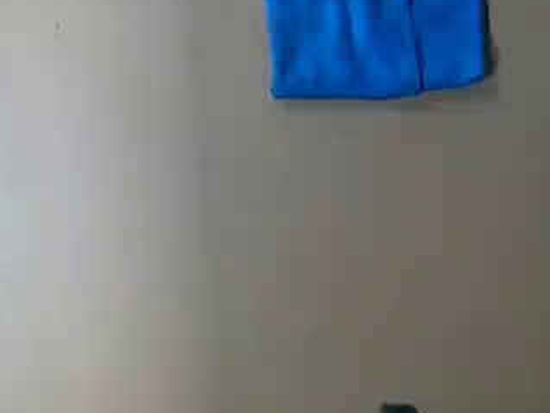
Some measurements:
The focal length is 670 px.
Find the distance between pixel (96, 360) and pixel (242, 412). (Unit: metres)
0.143 metres

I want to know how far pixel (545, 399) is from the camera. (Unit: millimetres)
615 millimetres

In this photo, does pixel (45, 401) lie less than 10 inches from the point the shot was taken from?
no

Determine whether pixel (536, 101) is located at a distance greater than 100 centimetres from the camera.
no

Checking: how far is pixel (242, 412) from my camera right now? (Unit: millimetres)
627 millimetres

